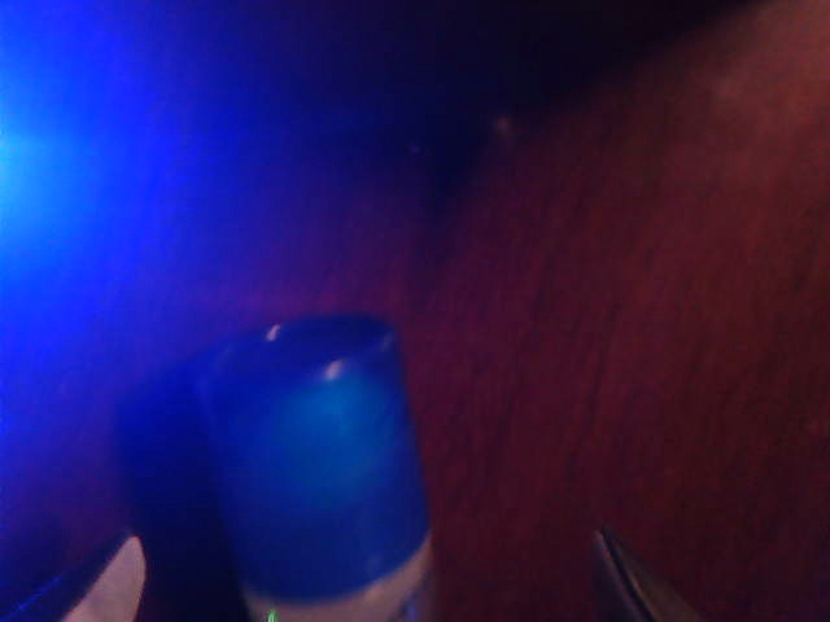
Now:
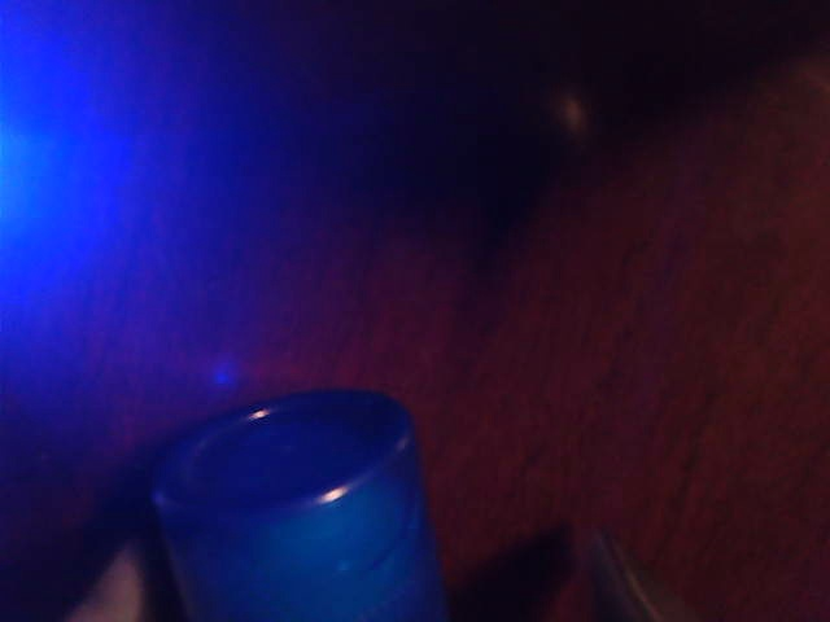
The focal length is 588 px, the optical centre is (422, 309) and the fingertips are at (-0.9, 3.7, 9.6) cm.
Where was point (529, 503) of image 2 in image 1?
[478, 407]
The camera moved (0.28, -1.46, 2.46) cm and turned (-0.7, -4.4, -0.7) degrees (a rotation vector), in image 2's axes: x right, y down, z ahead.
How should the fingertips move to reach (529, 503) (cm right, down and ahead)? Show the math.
In image 1: (478, 407)
Lens distortion: small
Without the rotation = (478, 407) rotated by (0.7, 4.4, 0.7) degrees = (523, 402)
Disparity in y = 402 - 503 = -101 px
Pixels from centre = 402 - 309 = 93 px
Depth = (focal length × move down - pixels from centre × move ahead) / disparity = (588 × (-1.46) - 93 × 2.46) / (-101) = (-858.48 - 228.78) / (-101) = -1087.26 / (-101) = 10.8 cm
Right of the camera = (x - centre x) × depth / focal length = (529 - 422) × 10.8 / 588 = 2.0 cm
Down from the camera = (y - centre y) × depth / focal length = (503 - 309) × 10.8 / 588 = 3.6 cm
Offset = (right, down, depth) - fingertips = (2.0, 3.6, 10.8) - (-0.9, 3.7, 9.6) = (2.9, -0.1, 1.2) cm
Would the fingertips close on that exact spot? maybe
